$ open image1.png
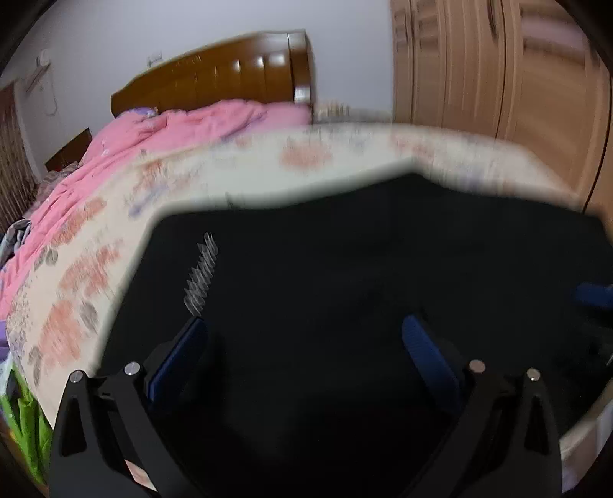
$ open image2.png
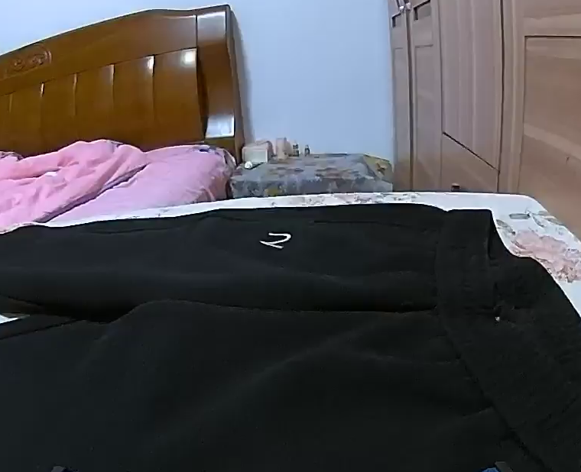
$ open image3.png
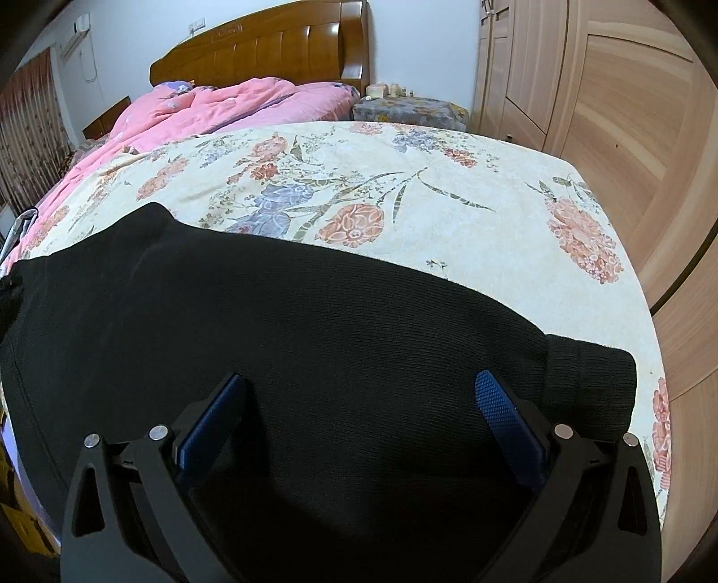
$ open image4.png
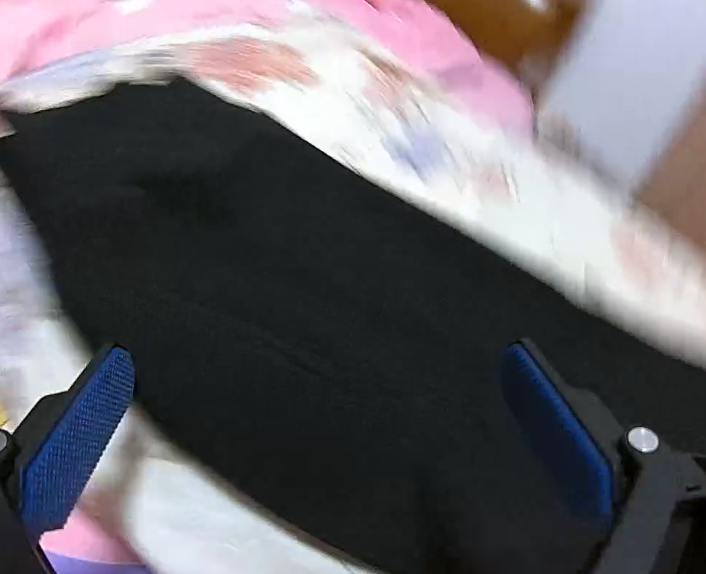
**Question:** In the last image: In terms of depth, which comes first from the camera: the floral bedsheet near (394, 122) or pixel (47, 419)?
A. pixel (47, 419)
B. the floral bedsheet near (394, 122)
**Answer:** A

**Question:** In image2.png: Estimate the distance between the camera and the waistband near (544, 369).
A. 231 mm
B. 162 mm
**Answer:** A

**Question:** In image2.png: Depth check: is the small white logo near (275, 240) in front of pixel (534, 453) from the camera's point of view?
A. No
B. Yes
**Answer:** A

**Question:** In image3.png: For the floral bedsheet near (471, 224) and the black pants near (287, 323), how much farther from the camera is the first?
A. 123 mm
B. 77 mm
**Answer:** B

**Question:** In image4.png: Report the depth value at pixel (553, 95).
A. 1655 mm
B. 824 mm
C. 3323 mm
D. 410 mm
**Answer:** A

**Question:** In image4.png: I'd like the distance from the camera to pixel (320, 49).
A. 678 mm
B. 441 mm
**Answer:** B

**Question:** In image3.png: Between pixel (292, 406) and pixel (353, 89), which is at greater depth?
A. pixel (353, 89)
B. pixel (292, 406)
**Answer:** A

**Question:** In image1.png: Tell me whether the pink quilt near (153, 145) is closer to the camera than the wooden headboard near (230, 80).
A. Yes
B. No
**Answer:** A

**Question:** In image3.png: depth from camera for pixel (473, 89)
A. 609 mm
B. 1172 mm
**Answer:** B

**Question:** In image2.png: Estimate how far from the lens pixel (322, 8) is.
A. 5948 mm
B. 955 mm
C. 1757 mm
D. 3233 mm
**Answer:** C

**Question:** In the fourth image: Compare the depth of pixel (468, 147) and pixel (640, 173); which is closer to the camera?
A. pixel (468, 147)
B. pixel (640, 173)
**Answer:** A

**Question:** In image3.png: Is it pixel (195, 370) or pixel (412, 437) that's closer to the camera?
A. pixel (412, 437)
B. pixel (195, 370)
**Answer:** A

